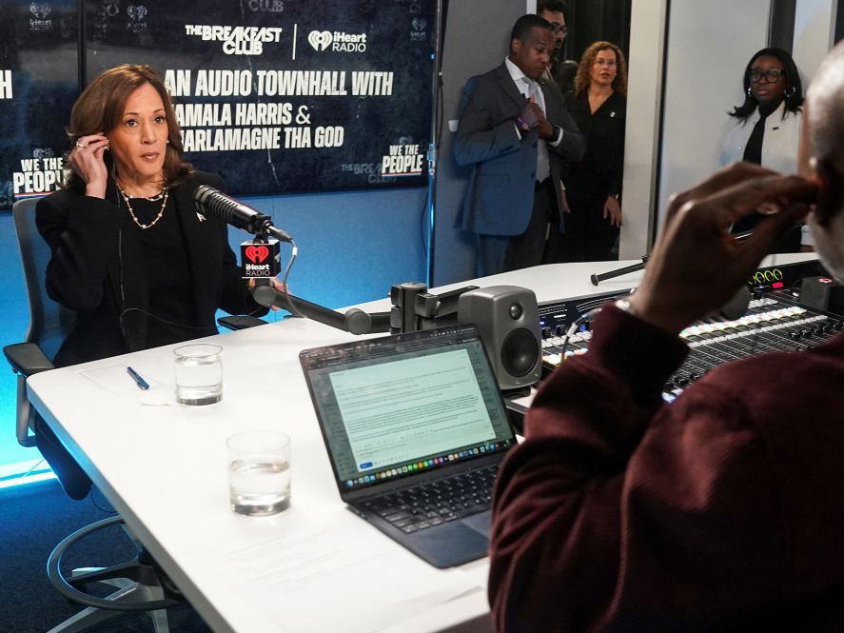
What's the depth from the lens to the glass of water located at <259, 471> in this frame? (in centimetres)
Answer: 203 cm
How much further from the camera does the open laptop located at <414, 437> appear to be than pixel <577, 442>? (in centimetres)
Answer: 54 cm
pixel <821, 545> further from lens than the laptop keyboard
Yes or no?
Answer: no
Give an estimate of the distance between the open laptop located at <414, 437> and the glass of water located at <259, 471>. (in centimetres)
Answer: 20 cm
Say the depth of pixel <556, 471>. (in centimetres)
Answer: 155 cm
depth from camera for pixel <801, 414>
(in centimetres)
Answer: 142 cm
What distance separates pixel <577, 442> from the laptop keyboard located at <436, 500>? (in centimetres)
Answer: 52 cm
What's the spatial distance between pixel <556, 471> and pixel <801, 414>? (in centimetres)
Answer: 26 cm
